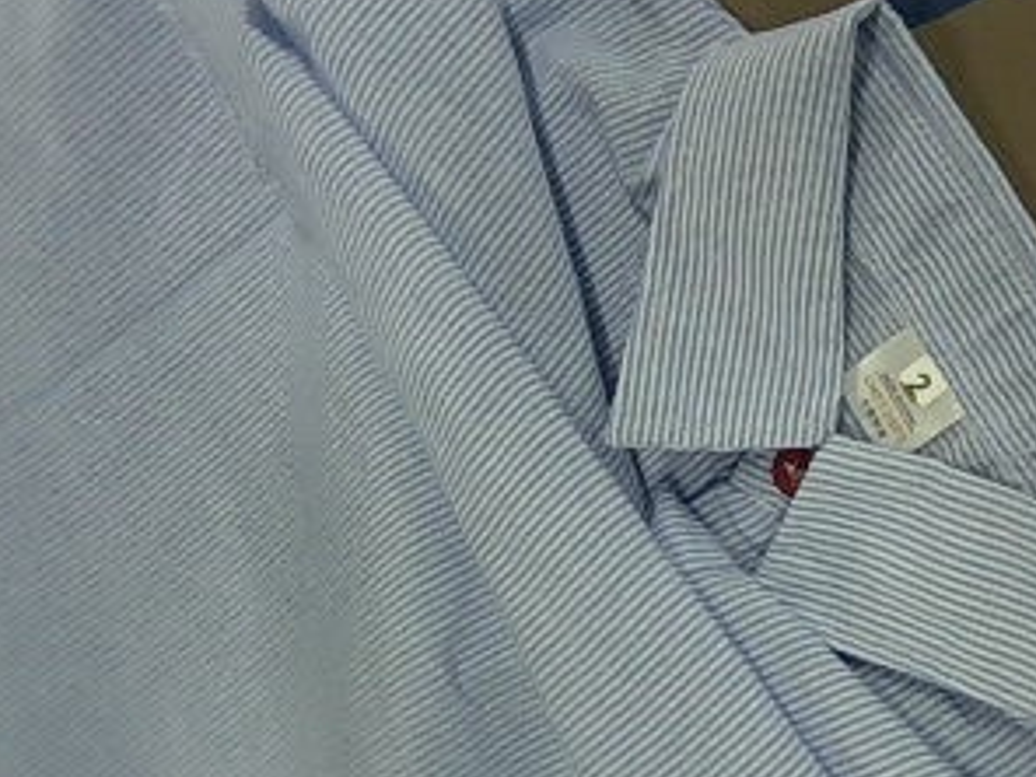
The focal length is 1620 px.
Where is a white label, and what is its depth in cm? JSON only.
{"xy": [901, 400], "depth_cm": 38.1}
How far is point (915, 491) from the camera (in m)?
0.380
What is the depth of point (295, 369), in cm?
44.2
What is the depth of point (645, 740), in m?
0.386
